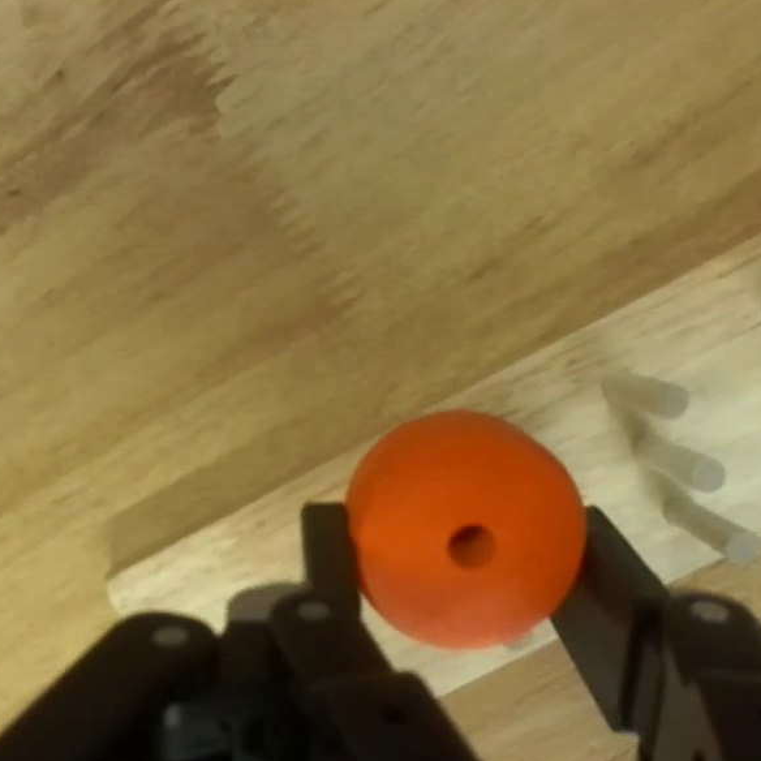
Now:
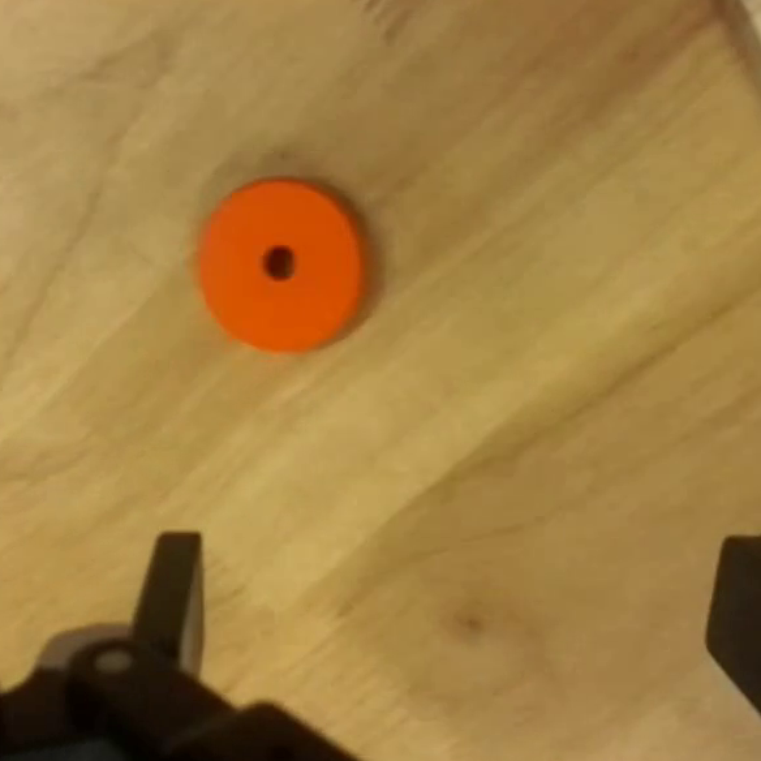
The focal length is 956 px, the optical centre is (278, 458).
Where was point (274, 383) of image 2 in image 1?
out of view
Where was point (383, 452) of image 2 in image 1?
out of view
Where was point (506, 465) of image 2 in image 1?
out of view
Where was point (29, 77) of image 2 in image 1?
out of view
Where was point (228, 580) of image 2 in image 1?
out of view
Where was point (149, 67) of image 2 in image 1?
out of view
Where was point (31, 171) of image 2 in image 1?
out of view
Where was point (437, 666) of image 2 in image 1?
out of view
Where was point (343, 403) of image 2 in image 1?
out of view
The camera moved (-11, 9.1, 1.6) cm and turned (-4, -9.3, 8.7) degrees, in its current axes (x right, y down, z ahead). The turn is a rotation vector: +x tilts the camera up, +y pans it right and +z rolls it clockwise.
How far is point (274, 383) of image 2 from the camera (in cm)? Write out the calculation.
Same point in image 1: out of view, so can't triangulate
Estimated depth ~ 22.3 cm
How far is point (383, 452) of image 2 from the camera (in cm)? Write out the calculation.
Same point in image 1: out of view, so can't triangulate
Estimated depth ~ 22.4 cm
